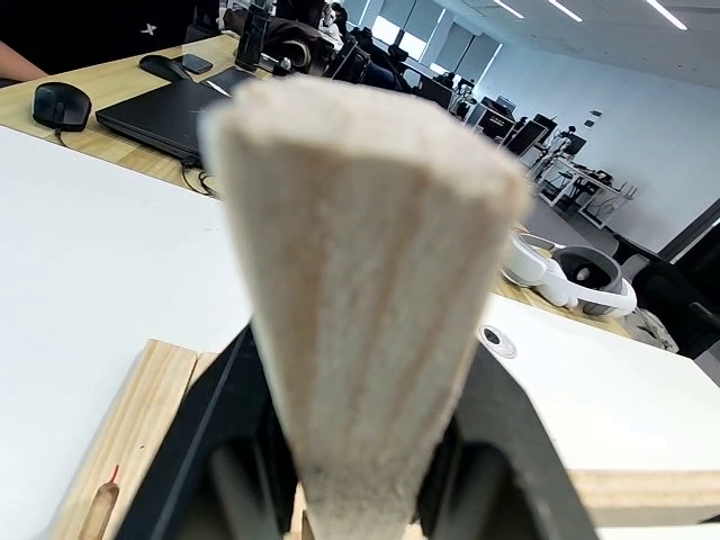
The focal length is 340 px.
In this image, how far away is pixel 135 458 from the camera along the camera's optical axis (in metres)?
0.193

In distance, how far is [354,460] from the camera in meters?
0.062

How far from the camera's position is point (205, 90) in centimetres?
70.3

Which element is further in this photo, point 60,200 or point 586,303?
point 586,303

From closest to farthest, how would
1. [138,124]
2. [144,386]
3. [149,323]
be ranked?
[144,386], [149,323], [138,124]

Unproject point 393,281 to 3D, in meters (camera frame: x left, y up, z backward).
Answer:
(-0.005, 0.000, -0.045)

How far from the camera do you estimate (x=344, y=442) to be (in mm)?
59

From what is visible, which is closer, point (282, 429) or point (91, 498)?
point (282, 429)

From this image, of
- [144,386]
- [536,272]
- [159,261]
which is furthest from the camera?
[536,272]

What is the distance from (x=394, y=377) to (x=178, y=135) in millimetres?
569

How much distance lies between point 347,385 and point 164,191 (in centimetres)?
44.2

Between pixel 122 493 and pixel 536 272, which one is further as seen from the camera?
pixel 536 272

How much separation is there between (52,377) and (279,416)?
0.786 feet

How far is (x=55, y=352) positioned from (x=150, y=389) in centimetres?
7.2

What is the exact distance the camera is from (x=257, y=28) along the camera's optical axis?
1048 millimetres

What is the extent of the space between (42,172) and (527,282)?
29.06 inches

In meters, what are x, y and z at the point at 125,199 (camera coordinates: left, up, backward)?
(0.250, 0.085, -0.369)

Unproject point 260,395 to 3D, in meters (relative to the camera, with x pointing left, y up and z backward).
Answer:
(0.017, -0.021, -0.061)

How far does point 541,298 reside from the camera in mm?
697

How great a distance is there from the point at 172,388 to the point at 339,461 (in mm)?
204

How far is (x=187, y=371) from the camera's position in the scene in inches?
9.25

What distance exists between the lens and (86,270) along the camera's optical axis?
28.4 centimetres

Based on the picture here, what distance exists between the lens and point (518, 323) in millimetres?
555
